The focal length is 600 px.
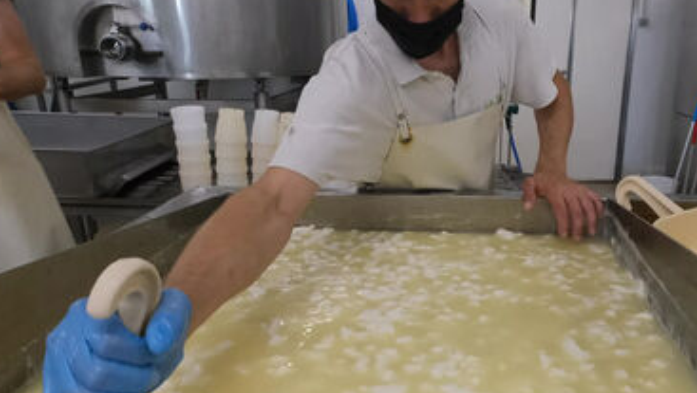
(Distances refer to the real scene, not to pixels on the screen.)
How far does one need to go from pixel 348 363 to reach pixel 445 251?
21.1 inches

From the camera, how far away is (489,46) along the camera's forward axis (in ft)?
5.47

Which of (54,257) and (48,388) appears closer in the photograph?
(48,388)

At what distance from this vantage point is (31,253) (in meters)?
2.19

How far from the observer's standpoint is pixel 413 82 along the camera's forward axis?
162 centimetres

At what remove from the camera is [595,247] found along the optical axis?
1.44 m

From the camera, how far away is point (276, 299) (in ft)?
4.18

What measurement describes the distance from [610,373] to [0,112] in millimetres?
2012

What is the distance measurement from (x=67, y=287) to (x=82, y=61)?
219 cm

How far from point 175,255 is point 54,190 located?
3.56 ft

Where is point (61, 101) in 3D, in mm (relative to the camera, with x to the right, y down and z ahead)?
(-1369, -457, 3322)

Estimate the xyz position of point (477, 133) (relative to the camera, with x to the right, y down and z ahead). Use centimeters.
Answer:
(38, -18, 172)

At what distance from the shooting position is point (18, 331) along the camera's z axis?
3.36ft

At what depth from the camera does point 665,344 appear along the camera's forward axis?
3.20ft

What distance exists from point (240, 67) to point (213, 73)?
0.40 ft

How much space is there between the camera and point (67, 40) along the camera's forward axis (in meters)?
3.04

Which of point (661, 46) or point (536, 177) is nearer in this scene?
point (536, 177)

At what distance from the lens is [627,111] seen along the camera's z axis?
5.00 m

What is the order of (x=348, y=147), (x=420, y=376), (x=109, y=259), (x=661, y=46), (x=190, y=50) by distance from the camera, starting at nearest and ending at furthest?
(x=420, y=376)
(x=109, y=259)
(x=348, y=147)
(x=190, y=50)
(x=661, y=46)

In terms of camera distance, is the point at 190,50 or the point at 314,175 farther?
the point at 190,50

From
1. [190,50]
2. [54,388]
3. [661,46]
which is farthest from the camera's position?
[661,46]

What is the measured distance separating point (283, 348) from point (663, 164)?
16.2ft

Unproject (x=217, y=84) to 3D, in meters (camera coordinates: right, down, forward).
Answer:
(-0.78, -0.69, 4.03)
